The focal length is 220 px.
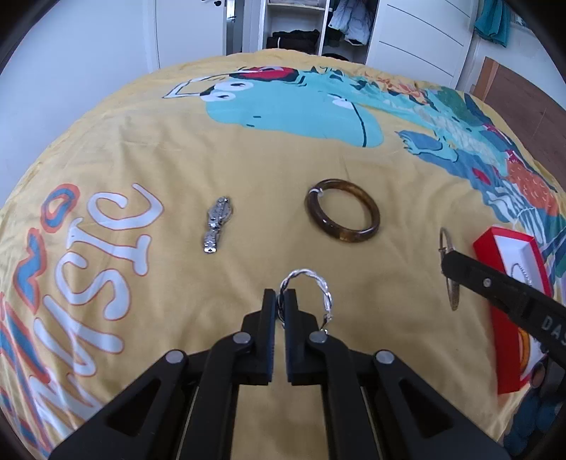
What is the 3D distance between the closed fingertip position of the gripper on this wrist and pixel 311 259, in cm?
5.5

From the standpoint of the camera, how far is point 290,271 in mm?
169

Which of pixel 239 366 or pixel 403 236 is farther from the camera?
pixel 403 236

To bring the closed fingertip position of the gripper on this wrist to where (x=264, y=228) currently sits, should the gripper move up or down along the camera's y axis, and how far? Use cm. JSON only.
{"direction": "up", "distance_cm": 4.3}

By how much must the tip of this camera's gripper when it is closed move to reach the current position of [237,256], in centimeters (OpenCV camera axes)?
(-3.4, -2.1, 4.4)

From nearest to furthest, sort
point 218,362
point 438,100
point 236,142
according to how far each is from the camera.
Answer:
point 218,362
point 236,142
point 438,100

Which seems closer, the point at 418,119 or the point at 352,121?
the point at 352,121

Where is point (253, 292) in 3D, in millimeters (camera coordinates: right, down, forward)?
(-20, 40, 157)

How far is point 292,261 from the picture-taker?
174 millimetres

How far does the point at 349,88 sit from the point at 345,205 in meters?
0.449

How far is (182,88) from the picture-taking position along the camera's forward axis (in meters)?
0.402

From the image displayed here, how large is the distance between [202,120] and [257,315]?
313mm

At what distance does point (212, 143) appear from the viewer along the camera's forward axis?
253 mm

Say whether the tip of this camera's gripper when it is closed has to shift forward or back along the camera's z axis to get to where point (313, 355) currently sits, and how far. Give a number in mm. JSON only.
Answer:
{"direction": "back", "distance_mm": 59}

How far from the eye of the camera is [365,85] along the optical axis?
1.672ft

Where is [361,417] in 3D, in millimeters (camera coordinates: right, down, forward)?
(22, 48, 40)

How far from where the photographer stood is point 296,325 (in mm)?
86

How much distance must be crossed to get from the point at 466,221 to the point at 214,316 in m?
0.327

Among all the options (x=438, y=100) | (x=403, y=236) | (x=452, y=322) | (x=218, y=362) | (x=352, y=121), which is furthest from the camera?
(x=438, y=100)

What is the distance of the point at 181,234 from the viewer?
0.180 meters

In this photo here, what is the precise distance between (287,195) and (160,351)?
0.176 meters

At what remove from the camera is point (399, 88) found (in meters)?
0.586

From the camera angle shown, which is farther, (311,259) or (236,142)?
(236,142)

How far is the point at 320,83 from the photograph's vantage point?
44.1 centimetres

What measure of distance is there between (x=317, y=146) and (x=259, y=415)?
287 millimetres

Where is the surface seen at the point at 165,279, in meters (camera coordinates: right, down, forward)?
(-0.092, 0.032, 0.154)

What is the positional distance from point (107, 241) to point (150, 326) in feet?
0.323
